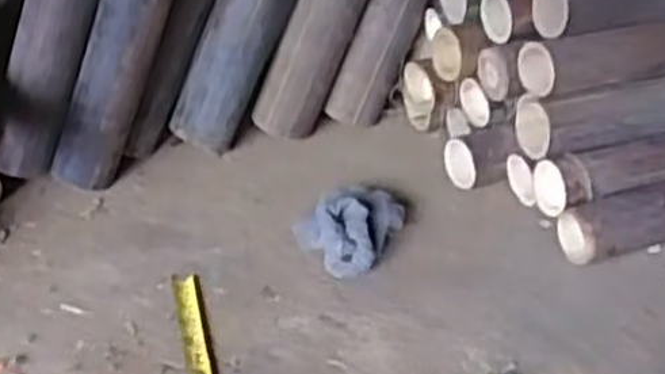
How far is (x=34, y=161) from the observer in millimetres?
1083

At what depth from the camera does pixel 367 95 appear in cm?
116.7

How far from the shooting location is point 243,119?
116.0 cm

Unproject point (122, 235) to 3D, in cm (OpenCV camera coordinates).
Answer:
(-21.6, 5.0, 103.8)

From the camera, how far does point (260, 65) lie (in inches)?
44.48

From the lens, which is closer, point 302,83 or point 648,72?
point 648,72

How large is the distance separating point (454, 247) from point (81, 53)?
42.6cm

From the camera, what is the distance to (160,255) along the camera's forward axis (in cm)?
100.9

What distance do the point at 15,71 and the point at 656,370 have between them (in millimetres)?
672

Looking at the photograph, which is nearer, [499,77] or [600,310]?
[600,310]

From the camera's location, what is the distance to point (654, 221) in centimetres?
96.1

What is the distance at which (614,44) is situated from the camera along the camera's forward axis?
1.00m

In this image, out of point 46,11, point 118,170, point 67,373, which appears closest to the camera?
point 67,373

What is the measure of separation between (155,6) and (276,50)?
166 mm

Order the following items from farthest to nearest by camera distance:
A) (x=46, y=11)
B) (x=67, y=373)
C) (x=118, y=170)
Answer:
1. (x=118, y=170)
2. (x=46, y=11)
3. (x=67, y=373)

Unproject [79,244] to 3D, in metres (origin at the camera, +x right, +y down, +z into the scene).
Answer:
(-0.258, 0.059, 1.024)

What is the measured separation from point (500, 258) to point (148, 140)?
423mm

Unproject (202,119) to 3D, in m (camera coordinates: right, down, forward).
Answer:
(-0.146, -0.075, 1.128)

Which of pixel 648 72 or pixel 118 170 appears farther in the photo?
pixel 118 170

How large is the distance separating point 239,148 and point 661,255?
461mm

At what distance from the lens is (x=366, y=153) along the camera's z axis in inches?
45.79

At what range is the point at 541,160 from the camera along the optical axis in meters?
0.99

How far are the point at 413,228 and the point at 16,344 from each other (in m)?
0.40
